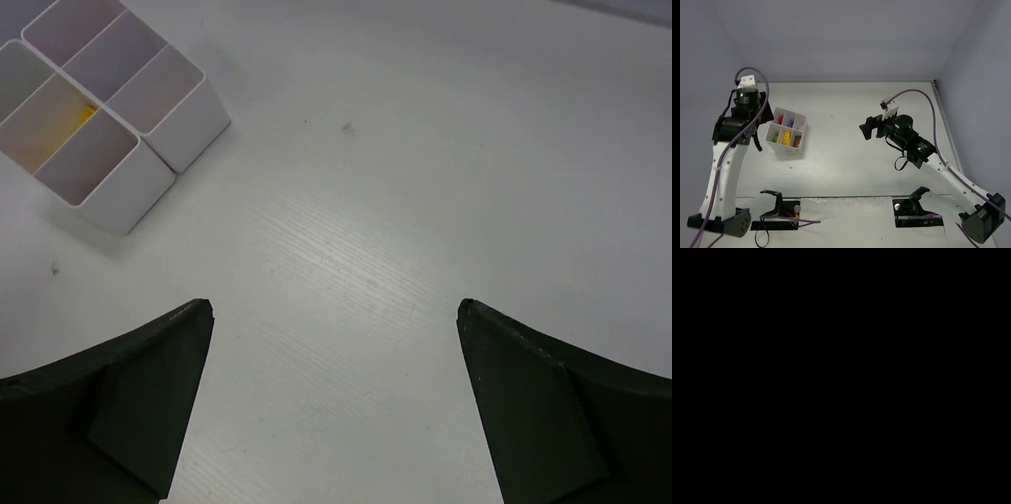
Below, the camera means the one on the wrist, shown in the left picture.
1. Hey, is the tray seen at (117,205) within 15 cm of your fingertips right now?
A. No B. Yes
A.
